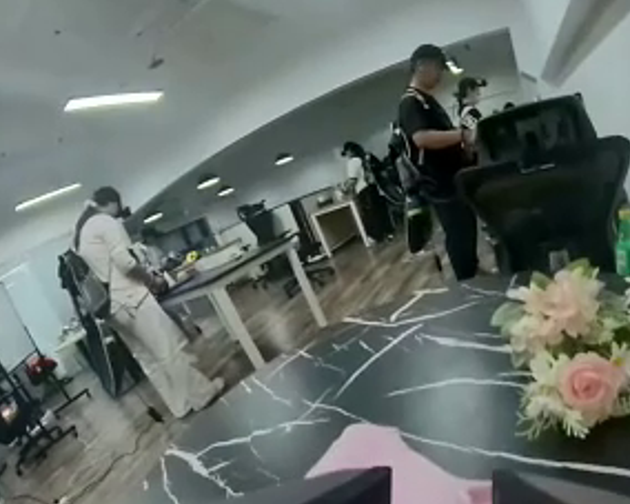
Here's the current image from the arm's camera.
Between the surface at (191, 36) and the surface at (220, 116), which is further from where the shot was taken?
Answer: The surface at (220, 116), by depth.
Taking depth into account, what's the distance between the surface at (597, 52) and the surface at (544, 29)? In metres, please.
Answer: About 0.77 metres.
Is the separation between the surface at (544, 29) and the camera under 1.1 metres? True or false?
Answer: false
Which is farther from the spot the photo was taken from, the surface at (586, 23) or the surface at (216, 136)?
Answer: The surface at (216, 136) is farther.
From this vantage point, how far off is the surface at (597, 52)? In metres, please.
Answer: 1.25 metres.
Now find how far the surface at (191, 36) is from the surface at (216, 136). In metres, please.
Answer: Straight line: 1.41 metres.
